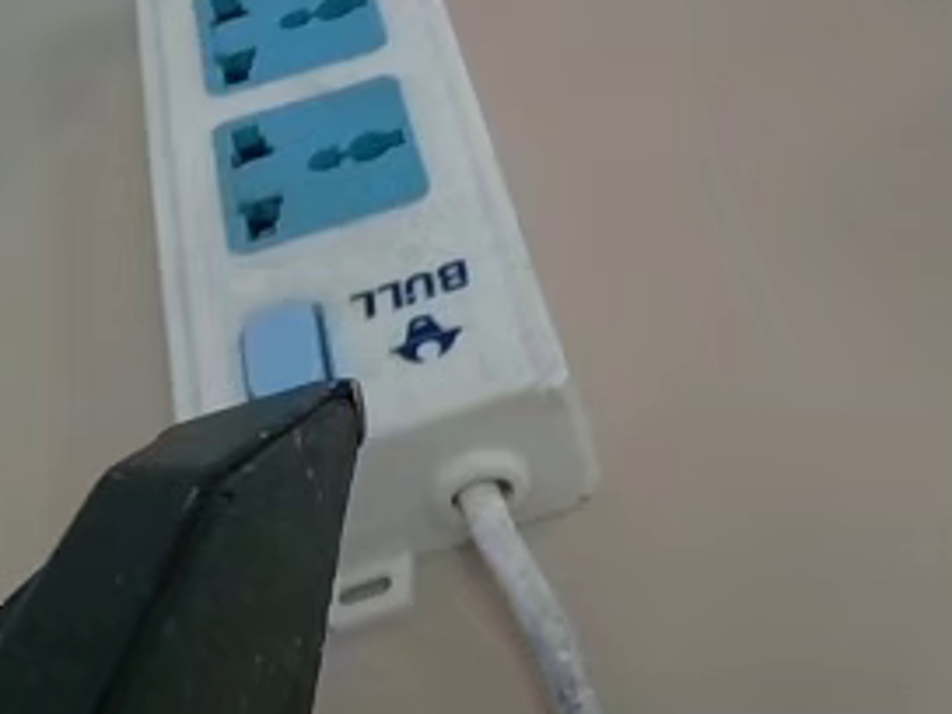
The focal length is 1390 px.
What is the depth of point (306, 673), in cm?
9.1
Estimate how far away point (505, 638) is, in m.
0.211
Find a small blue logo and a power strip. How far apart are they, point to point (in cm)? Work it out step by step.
Small blue logo: pixel (432, 341), depth ≈ 20.8 cm
Power strip: pixel (337, 229), depth ≈ 22.5 cm
Difference across the image ≈ 2.6 cm
Depth difference = 22.5 - 20.8 = 1.7 cm
Distance = sqrt(difference across the image^2 + depth difference^2) = sqrt(2.6^2 + 1.7^2) = 3.1 cm
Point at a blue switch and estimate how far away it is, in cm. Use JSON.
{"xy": [281, 341], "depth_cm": 20.9}
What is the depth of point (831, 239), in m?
0.257
